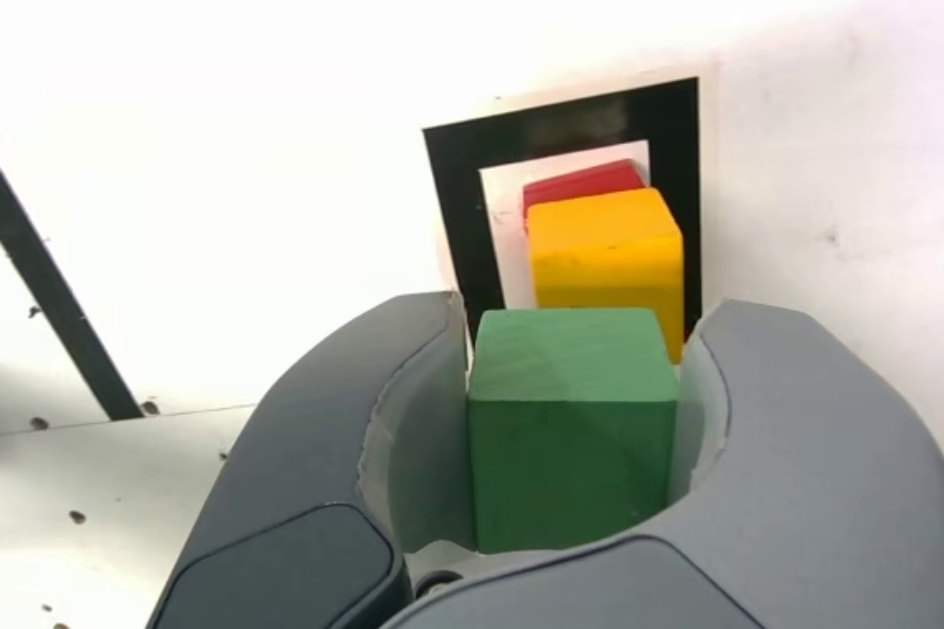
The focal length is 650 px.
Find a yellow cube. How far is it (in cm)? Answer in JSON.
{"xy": [606, 250], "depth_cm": 17.2}
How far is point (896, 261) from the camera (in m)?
0.247
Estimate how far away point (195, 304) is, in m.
0.282
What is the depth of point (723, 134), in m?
0.228
